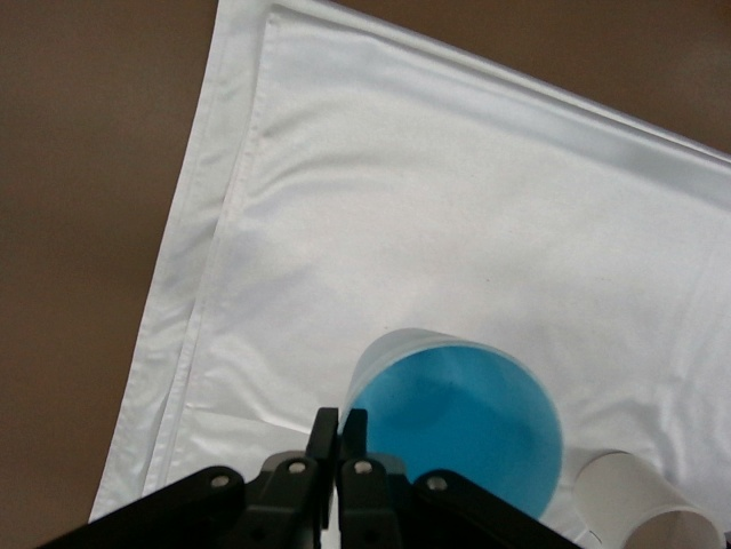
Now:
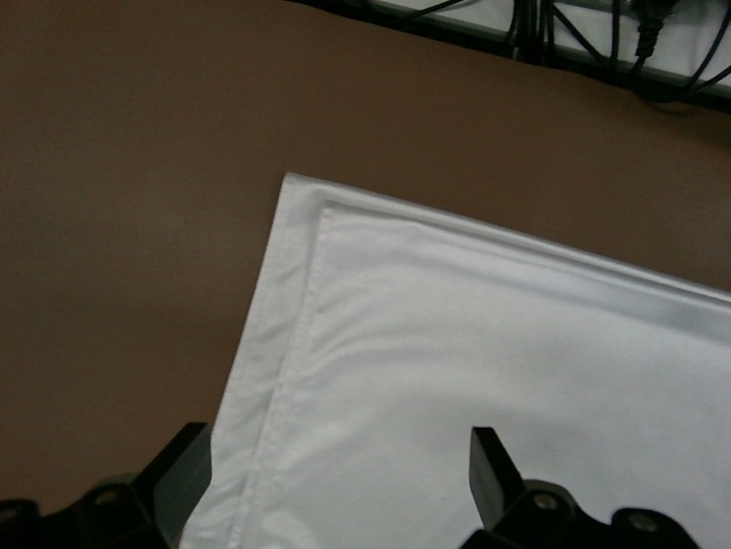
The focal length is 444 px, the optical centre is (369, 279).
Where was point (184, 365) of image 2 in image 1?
[122, 188]
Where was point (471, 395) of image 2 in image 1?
[419, 229]
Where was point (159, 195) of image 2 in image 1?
out of view
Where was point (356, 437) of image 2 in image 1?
[303, 267]
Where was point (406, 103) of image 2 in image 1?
out of view
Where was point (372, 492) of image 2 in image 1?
[318, 320]
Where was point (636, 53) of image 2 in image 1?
out of view
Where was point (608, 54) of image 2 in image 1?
out of view
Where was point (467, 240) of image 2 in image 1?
[426, 62]
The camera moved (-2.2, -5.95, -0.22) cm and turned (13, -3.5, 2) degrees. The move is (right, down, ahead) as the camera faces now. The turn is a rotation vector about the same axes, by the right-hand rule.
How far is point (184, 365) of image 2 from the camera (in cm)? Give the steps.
In image 1: (122, 188)
Lens distortion: small
Corrected for the turn = (122, 188) rotated by (-13, 3.5, -2) degrees = (159, 299)
Parallax in y = 299 - 365 = -66 px
Pixels from centre = 299 - 279 = 20 px
Depth = (focal length * move down - pixels from centre * move ahead) / parallax = (444 * (-5.95) - 20 * (-0.22)) / (-66) = (-2641.8 - (-4.4)) / (-66) = -2637.4 / (-66) = 40.0 cm
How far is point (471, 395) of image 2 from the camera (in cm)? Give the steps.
In image 1: (419, 229)
Lens distortion: small
Corrected for the turn = (419, 229) rotated by (-13, 3.5, -2) degrees = (447, 328)
Parallax in y = 328 - 395 = -67 px
Pixels from centre = 328 - 279 = 49 px
Depth = (focal length * move down - pixels from centre * move ahead) / parallax = (444 * (-5.95) - 49 * (-0.22)) / (-67) = (-2641.8 - (-10.78)) / (-67) = -2631.02 / (-67) = 39.3 cm
